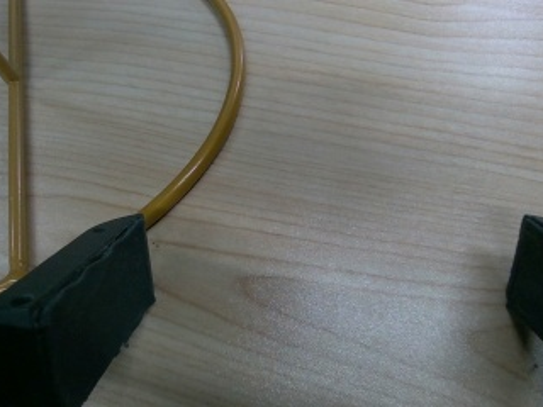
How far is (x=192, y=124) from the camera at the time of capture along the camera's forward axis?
155mm

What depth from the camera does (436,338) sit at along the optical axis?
0.12 metres

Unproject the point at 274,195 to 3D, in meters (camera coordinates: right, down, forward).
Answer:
(0.001, -0.003, 0.139)

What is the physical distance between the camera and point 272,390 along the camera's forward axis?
0.381 ft

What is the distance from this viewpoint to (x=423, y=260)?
4.91 inches

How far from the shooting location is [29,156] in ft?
0.52

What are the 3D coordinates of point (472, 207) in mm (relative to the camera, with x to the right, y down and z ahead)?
(73, 2, 129)

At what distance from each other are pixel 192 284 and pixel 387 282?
0.07 metres

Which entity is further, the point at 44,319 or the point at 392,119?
the point at 392,119

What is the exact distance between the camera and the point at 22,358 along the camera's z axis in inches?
2.53

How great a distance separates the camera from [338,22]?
166 millimetres

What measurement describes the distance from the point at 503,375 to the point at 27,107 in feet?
0.69

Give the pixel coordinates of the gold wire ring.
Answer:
(199,160)

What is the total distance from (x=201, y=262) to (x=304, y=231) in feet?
0.13

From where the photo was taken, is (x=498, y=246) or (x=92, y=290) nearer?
(x=92, y=290)

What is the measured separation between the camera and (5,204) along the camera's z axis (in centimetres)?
15.1

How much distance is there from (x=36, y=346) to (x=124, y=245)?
2.7 cm

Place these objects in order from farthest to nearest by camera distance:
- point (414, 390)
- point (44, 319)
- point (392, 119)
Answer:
1. point (392, 119)
2. point (414, 390)
3. point (44, 319)
